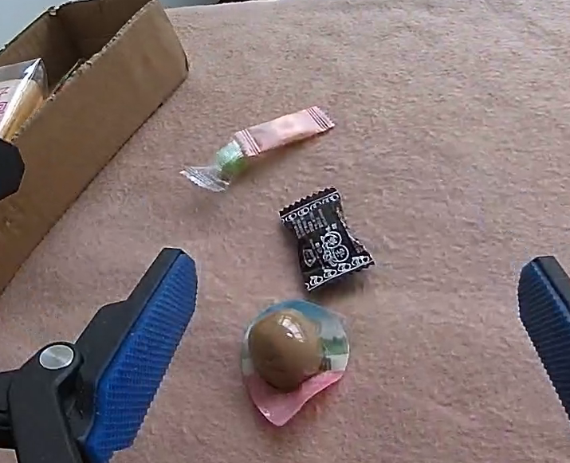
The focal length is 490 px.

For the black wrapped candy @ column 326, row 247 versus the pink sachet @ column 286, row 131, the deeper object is the pink sachet.
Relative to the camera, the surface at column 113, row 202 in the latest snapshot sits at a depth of 27 cm.
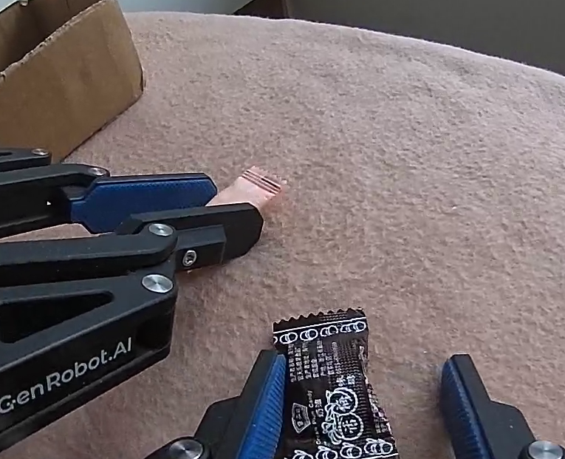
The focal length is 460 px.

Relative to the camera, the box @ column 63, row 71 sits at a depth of 20 cm.
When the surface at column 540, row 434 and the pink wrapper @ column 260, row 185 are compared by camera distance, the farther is the pink wrapper @ column 260, row 185.
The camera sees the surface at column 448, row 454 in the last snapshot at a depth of 10 cm.
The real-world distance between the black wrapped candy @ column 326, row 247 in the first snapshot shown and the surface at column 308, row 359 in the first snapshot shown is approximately 5 cm.
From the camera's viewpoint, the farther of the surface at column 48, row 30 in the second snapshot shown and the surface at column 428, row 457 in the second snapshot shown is the surface at column 48, row 30 in the second snapshot shown.
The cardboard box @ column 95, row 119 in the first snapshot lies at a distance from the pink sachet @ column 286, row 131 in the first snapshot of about 12 cm.
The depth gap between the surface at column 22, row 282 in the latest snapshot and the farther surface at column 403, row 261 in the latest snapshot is 6 cm.
